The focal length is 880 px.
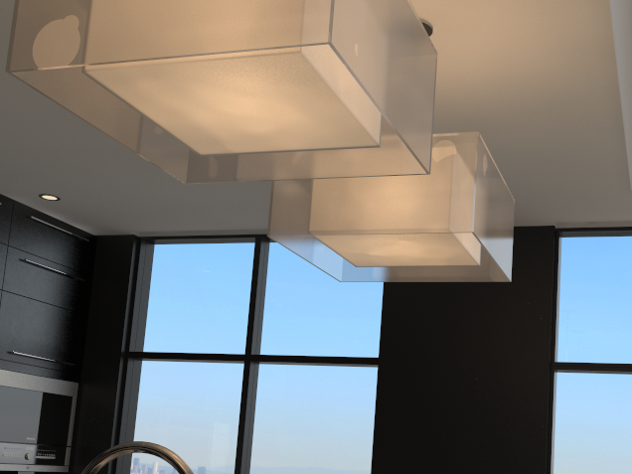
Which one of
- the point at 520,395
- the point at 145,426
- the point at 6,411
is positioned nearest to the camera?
the point at 520,395

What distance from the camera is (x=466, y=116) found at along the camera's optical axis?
319cm

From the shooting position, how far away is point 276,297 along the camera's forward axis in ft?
16.3

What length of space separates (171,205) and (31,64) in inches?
127

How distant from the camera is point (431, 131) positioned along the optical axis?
174 cm

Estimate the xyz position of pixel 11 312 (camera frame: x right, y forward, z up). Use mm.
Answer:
(-1574, 4696, -400)

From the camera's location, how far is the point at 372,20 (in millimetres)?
1414

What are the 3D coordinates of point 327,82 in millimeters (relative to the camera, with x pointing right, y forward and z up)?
(20, 1449, 245)

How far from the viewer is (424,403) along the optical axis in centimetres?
438

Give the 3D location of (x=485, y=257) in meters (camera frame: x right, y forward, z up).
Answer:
(0.51, 2.62, -0.06)

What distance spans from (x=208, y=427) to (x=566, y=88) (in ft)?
9.59

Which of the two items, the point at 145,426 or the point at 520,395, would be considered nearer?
the point at 520,395

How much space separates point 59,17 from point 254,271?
3600 millimetres

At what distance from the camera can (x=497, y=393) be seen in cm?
426

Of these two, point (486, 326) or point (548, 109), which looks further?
point (486, 326)

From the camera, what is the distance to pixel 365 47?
4.53ft

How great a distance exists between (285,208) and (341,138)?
65cm

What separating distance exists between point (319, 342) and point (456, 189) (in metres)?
2.77

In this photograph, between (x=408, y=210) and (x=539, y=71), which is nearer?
(x=408, y=210)

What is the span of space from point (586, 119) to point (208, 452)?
9.39ft

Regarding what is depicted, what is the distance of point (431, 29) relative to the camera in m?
2.59

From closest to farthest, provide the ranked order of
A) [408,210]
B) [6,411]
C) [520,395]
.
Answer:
[408,210] → [520,395] → [6,411]

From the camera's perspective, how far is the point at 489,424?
13.9ft
